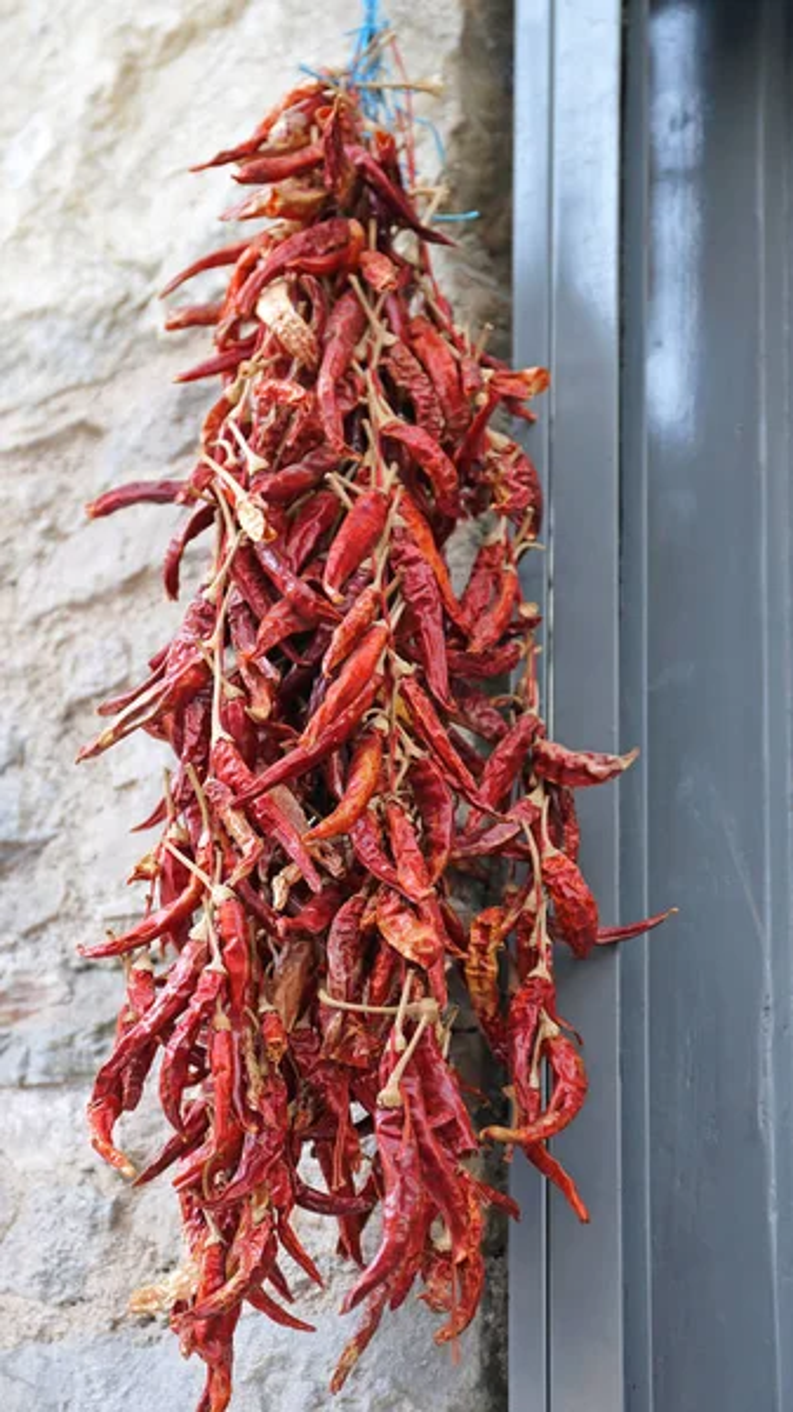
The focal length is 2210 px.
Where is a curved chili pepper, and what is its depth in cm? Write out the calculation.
Position in the image: (424, 613)
Endpoints: (403, 533), (448, 709)
Size in pixels = √((448 − 403)² + (709 − 533)²) = 182 px
Actual size ≈ 8.2 cm
Depth = focal length × actual size / size in pixels = 2210 × 8.2 / 182 = 99.6 cm
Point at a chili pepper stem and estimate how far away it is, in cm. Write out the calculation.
Position in the image: (398, 1069)
Endpoints: (384, 1107), (424, 1015)
Size in pixels = √((424 − 384)² + (1107 − 1015)²) = 100 px
Actual size ≈ 4.2 cm
Depth = focal length × actual size / size in pixels = 2210 × 4.2 / 100 = 92.8 cm
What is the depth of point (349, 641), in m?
0.966
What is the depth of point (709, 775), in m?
1.181
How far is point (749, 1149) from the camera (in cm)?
113.9
